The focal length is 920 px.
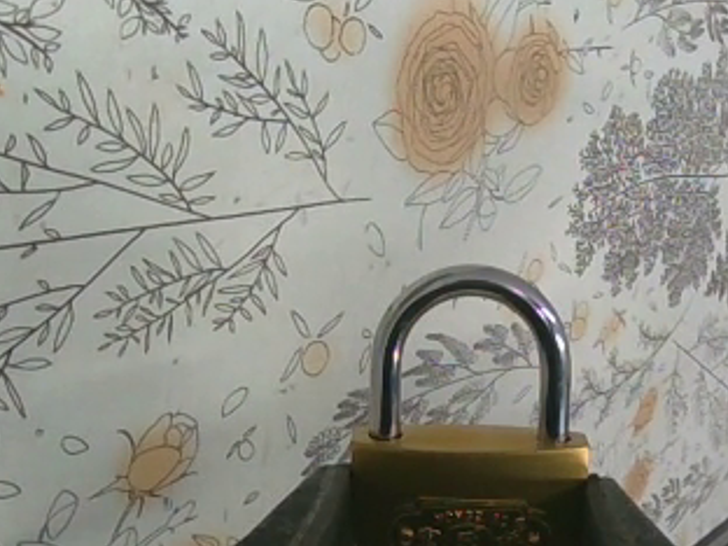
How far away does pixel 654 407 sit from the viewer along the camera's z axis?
1.327ft

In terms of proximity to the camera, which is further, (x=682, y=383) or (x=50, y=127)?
(x=682, y=383)

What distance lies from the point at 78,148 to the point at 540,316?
8.9cm

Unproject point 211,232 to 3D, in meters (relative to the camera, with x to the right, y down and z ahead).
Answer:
(-0.031, -0.008, 0.197)

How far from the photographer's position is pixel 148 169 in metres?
0.18

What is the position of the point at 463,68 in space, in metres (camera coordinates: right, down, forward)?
(0.027, -0.053, 0.247)

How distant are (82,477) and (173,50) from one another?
0.09 m

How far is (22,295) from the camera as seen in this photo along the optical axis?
0.17m

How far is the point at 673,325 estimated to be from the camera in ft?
1.30

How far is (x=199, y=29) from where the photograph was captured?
0.608ft

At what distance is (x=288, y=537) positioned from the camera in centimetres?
10.5

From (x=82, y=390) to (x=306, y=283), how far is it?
60 mm

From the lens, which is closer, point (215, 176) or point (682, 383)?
point (215, 176)

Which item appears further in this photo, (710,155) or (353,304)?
(710,155)

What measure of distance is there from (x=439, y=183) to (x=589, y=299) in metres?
0.11

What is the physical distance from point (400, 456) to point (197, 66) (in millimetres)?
92

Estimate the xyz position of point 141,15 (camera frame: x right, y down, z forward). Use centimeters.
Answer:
(-3.9, -4.5, 17.5)

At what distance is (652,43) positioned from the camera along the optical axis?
32.0cm

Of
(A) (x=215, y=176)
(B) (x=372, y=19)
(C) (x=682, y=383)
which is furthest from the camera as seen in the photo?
(C) (x=682, y=383)

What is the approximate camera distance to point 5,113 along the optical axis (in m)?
0.16

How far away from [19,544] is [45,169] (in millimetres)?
71

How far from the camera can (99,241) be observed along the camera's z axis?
0.18 metres

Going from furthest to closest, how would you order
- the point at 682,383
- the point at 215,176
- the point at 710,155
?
the point at 682,383 → the point at 710,155 → the point at 215,176
